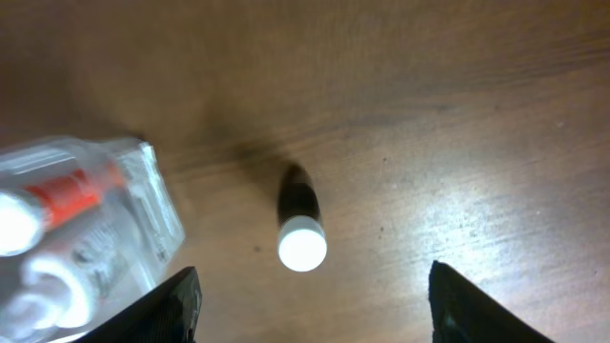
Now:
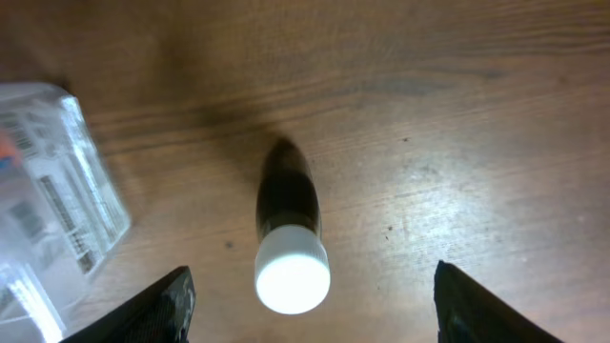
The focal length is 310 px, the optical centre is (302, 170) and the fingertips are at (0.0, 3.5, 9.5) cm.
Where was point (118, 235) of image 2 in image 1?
[178, 242]
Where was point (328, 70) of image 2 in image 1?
[322, 113]
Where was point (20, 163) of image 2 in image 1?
[127, 188]
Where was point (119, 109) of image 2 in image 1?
[177, 150]
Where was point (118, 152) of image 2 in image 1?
[176, 182]
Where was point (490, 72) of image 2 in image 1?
[442, 106]
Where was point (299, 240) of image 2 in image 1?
[305, 223]
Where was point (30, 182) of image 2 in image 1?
[132, 201]
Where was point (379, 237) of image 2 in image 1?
[374, 237]
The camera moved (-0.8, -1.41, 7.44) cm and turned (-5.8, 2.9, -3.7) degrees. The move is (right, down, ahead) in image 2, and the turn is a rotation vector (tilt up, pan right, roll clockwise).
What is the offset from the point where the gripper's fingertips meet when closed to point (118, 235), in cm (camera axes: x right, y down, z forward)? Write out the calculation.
In image 1: (178, 242)
Lens distortion: small
Without the rotation = (178, 242) rotated by (5.8, -2.9, 3.7) degrees = (158, 202)
Shift in x = 158 - 118 = 40 px
Pixels from centre = 158 - 302 = -144 px
Depth = (focal length * move right - pixels from centre * move ahead) / shift = (310 * (-0.8) - (-144) * 7.44) / 40 = (-248 - (-1071.36)) / 40 = 823.36 / 40 = 20.6 cm
Right of the camera = (x - centre x) * depth / focal length = (118 - 302) * 20.6 / 310 = -12.2 cm
Down from the camera = (y - centre y) * depth / focal length = (235 - 170) * 20.6 / 310 = 4.3 cm
Offset = (right, down, depth) - fingertips = (-12.2, 4.3, 20.6) - (0.0, 3.5, 9.5) = (-12.2, 0.8, 11.1) cm
Between the fingers? no
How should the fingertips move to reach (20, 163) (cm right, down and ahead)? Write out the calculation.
In image 1: (127, 188)
Lens distortion: small
Without the rotation = (127, 188) rotated by (5.8, -2.9, 3.7) degrees = (106, 144)
Shift in x = 106 - 20 = 86 px
Pixels from centre = 106 - 302 = -196 px
Depth = (focal length * move right - pixels from centre * move ahead) / shift = (310 * (-0.8) - (-196) * 7.44) / 86 = (-248 - (-1458.24)) / 86 = 1210.24 / 86 = 14.1 cm
Right of the camera ≈ -13.0 cm
Down from the camera ≈ -0.3 cm
Offset = (right, down, depth) - fingertips = (-13.0, -0.3, 14.1) - (0.0, 3.5, 9.5) = (-13.0, -3.8, 4.6) cm
Between the fingers? no
